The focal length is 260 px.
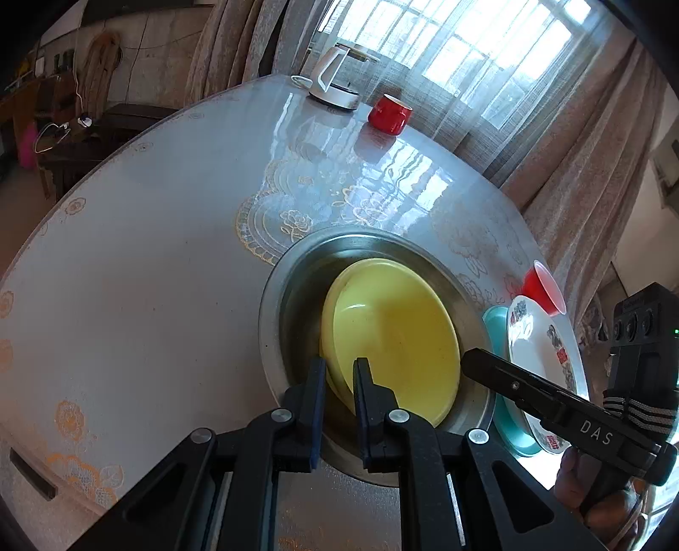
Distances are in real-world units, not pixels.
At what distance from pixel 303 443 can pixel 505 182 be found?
123.5cm

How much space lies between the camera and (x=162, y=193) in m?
0.20

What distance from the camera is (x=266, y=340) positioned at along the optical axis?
4.57 inches

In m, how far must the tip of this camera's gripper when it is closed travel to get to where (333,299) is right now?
0.04

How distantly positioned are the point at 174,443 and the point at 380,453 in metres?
0.12

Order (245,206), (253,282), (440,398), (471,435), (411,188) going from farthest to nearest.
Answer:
(411,188), (245,206), (253,282), (440,398), (471,435)

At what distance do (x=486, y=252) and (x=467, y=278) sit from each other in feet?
0.42

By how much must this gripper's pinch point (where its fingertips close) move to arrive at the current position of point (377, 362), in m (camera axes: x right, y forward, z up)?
(0.028, 0.047, -0.012)

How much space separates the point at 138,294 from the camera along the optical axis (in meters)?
0.14

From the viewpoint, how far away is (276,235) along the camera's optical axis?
8.81 inches

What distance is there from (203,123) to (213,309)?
30.8 cm

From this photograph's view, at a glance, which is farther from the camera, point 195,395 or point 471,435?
point 195,395

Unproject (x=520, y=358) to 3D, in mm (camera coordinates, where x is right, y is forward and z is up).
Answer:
(219, 250, -75)

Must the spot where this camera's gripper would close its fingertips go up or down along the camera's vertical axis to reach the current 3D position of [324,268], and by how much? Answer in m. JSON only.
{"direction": "up", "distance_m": 0.052}

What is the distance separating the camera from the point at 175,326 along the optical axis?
0.484ft

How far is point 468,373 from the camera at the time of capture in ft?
0.46

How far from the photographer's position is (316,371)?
0.345 feet

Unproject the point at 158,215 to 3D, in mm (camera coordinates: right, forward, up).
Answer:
(-157, 182, 70)

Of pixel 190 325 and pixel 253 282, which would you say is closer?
pixel 190 325

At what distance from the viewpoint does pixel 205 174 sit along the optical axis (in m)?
0.23

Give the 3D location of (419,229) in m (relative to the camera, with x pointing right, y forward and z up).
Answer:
(0.110, 0.332, 0.089)

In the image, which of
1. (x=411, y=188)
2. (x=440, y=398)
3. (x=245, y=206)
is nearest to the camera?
(x=440, y=398)

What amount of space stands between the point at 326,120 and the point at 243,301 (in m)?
0.44

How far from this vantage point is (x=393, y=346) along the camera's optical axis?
7.35 inches

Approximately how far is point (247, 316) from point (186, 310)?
1.73 inches

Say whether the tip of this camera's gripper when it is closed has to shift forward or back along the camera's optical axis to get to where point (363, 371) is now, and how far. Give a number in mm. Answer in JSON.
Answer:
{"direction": "back", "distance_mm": 25}
